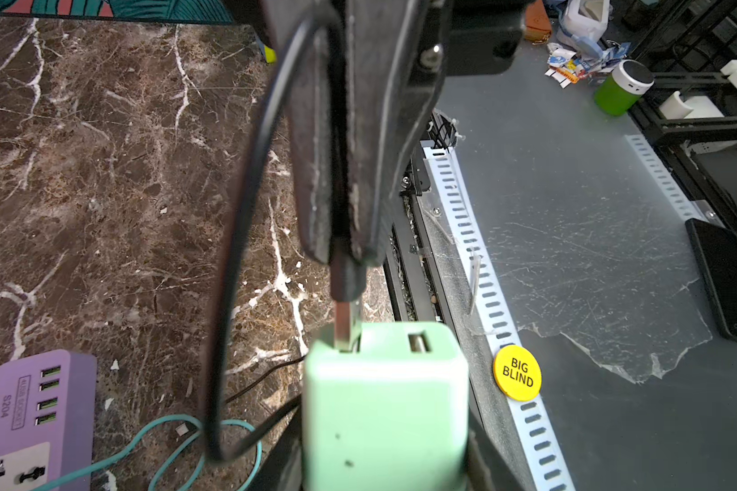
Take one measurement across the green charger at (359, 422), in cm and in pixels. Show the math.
Real span ~ 3.9 cm
Edge pixels: (302, 422), (467, 422)
Span in pixels = 467 - 302 = 165 px
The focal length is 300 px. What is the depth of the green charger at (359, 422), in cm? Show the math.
Distance from the camera = focal length * real span / span in pixels = 300 * 3.9 / 165 = 7.1 cm
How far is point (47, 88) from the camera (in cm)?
37.5
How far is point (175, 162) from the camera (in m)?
0.36
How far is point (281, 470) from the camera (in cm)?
6.9
